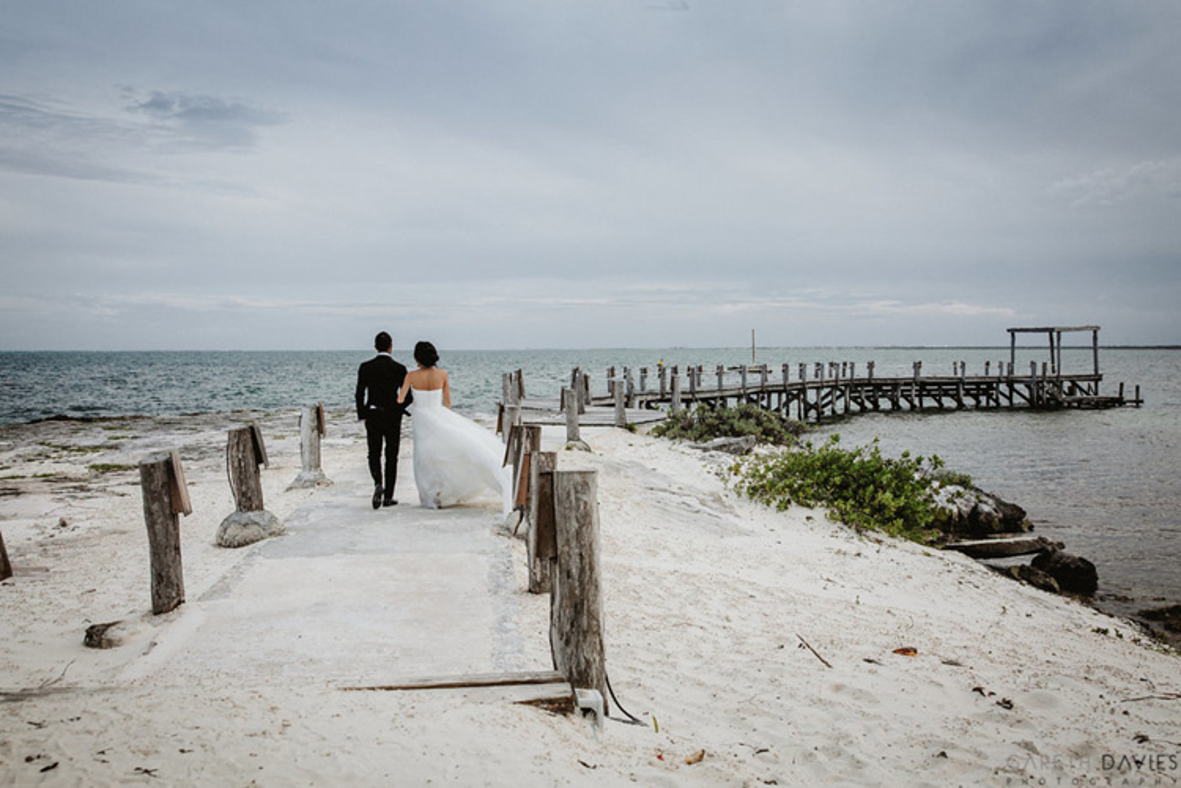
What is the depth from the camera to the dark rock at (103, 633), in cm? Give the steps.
Edge pixels: (85, 629), (120, 624)
Real size across the line of sight: about 23.0 cm
Size in the image = sqrt((120 - 85)^2 + (629 - 624)^2) = 35 px
Focal length: about 720 px
Depth = focal length * real size / size in the image = 720 * 23.0 / 35 = 473.1 cm
